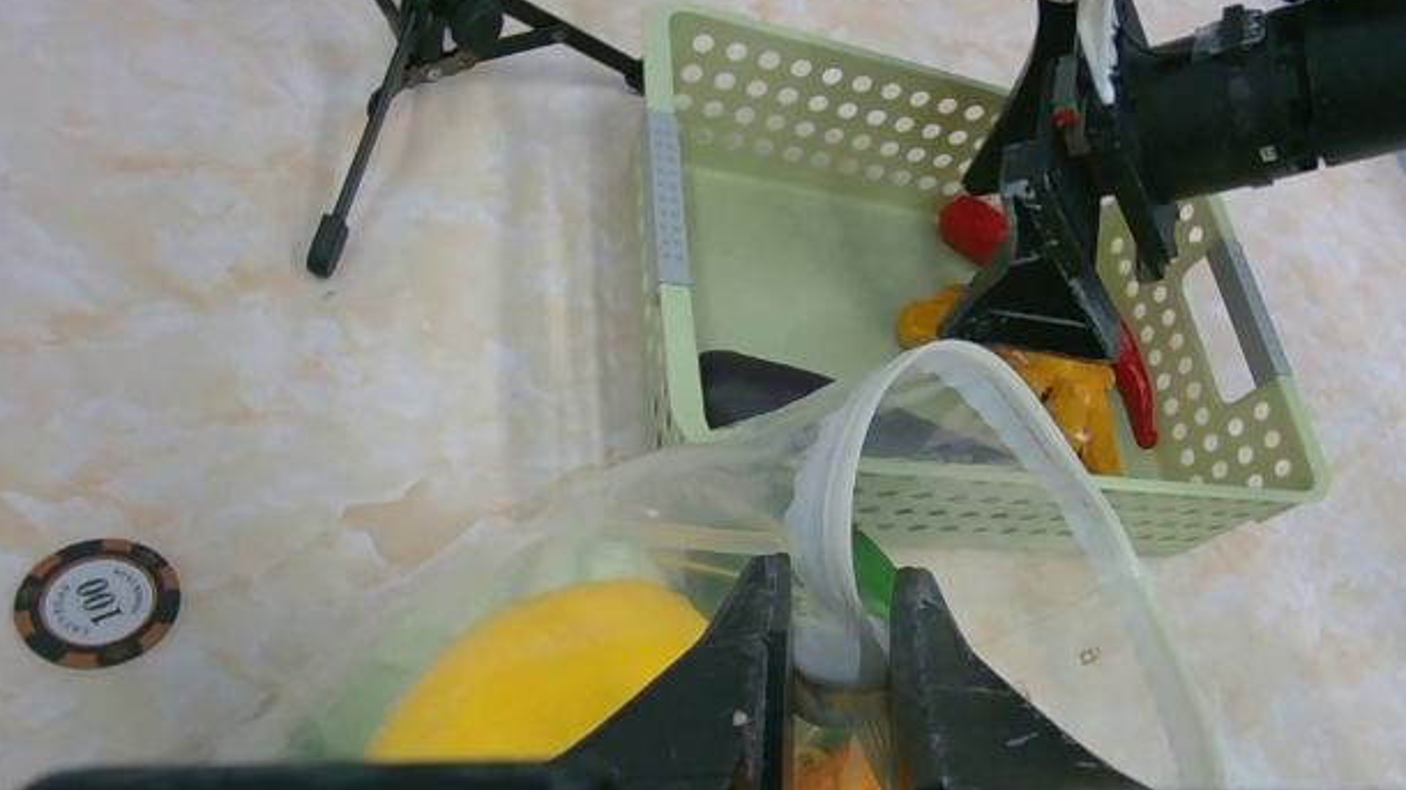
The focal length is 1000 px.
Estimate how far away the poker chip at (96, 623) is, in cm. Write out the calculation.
Actual size ≈ 3.9 cm
Opposite edges: (96, 540), (96, 669)
Size in pixels = 669 - 540 = 129 px
Depth = focal length × actual size / size in pixels = 1000 × 3.9 / 129 = 30.2 cm
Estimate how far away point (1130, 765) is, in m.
0.421
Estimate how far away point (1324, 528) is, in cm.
55.3
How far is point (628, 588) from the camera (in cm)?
20.0
